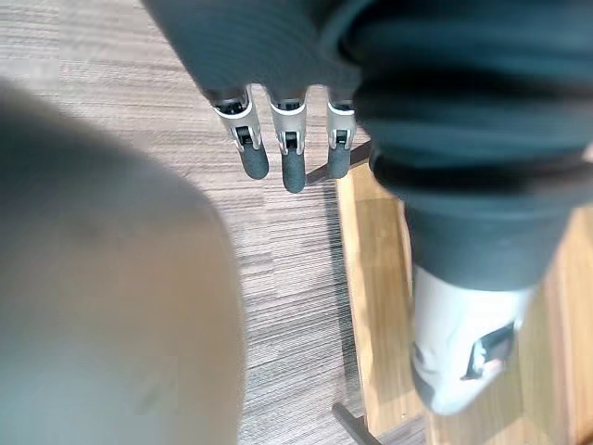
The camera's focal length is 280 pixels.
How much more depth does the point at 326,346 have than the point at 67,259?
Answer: 51 centimetres.
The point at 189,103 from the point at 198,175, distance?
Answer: 13 centimetres.
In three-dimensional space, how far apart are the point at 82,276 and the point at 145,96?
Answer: 48 centimetres.
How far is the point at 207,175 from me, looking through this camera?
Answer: 53 centimetres.
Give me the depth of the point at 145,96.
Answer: 49 centimetres.
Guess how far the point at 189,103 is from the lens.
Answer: 52 centimetres.
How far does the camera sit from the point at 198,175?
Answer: 52 centimetres.
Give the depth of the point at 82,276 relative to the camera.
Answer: 12 centimetres.
